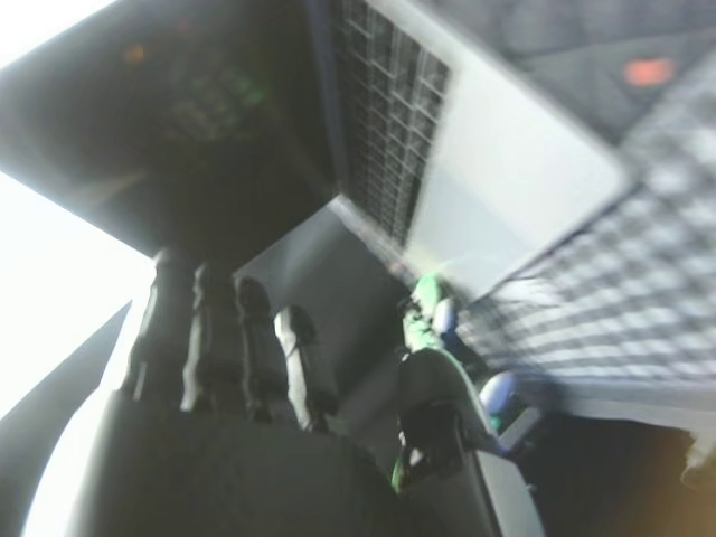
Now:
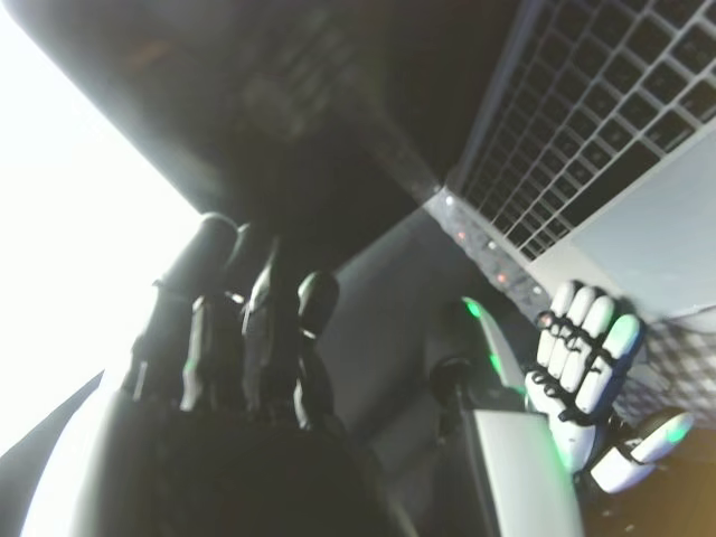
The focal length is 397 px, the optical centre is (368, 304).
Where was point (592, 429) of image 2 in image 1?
hidden
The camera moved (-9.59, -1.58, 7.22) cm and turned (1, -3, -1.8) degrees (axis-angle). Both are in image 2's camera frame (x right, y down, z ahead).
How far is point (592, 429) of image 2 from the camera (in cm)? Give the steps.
In image 1: hidden, so can't triangulate
Depth ≈ 28.6 cm
